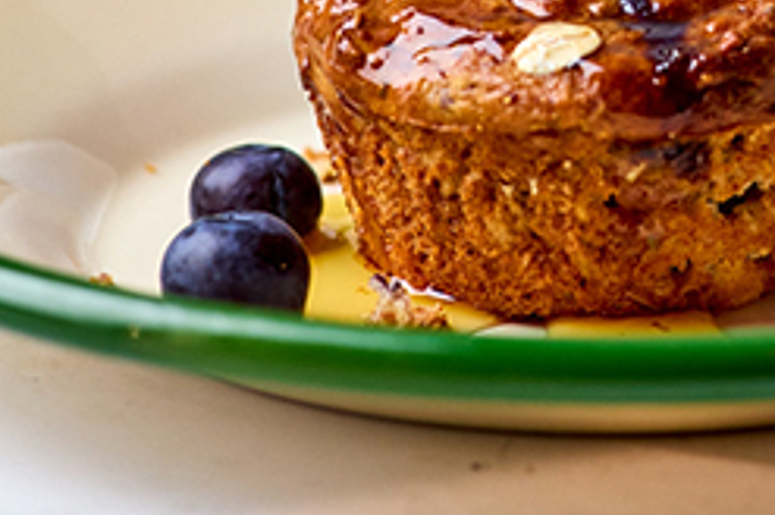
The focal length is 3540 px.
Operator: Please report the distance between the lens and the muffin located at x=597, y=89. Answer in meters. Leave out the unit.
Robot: 0.393
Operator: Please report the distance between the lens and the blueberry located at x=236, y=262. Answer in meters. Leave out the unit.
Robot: 0.393
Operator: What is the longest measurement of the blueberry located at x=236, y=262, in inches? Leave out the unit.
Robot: 0.6
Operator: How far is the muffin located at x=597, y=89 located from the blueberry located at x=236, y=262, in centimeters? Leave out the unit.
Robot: 4.4
